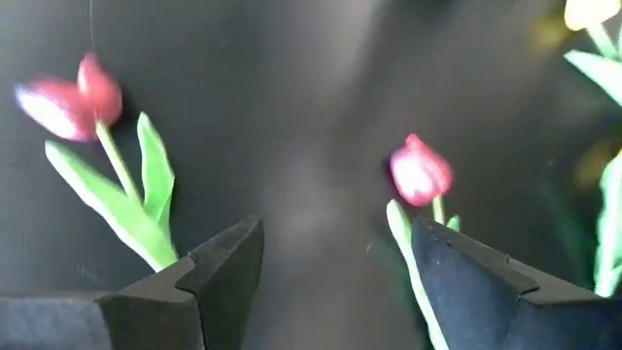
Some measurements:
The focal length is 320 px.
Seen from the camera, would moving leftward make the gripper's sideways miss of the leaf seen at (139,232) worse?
No

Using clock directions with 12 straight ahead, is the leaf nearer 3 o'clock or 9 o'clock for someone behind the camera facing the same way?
9 o'clock

